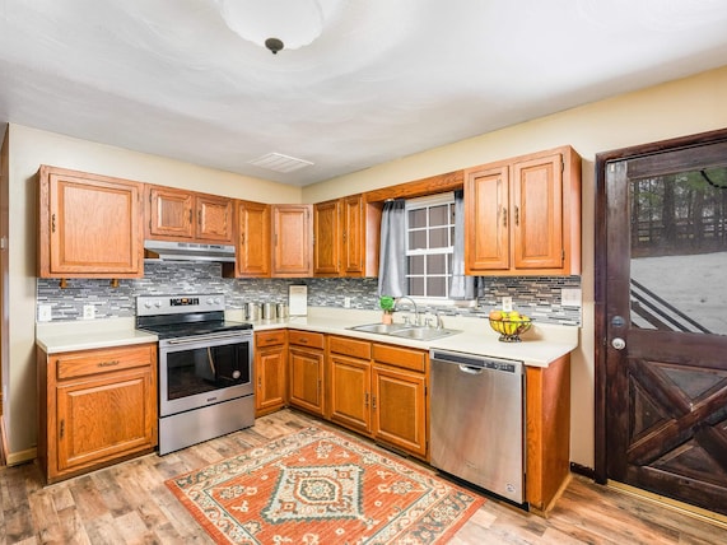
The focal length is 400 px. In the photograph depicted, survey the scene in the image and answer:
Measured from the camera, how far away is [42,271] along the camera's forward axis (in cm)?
277

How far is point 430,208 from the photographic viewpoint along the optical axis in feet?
12.0

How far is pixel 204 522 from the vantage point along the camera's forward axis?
2165mm

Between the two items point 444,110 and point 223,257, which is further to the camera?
point 223,257

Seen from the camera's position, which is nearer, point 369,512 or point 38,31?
point 38,31

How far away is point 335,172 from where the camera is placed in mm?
4149

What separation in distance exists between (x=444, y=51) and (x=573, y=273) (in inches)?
58.8

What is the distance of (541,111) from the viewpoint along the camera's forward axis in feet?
8.69

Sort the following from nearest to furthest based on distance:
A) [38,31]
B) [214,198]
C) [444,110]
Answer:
1. [38,31]
2. [444,110]
3. [214,198]

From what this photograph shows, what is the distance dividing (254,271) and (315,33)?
8.67 feet

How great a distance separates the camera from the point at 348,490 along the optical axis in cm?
243

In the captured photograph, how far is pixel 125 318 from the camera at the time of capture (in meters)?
3.41

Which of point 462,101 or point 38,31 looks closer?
point 38,31

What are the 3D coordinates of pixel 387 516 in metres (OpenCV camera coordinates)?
(0.13, 1.34, 2.19)

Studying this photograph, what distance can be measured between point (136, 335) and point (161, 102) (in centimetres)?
168

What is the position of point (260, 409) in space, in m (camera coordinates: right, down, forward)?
(-0.93, 1.24, 3.63)

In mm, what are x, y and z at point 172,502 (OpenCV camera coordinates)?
(-1117, 1347, 2363)

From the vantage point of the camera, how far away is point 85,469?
270 centimetres

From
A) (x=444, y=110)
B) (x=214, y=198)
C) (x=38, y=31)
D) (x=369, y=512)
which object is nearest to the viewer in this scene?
(x=38, y=31)

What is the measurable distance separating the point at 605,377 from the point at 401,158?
7.86 feet

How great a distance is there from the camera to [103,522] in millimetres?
2186

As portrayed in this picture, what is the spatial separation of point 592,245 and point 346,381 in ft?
6.78

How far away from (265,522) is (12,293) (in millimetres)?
2411
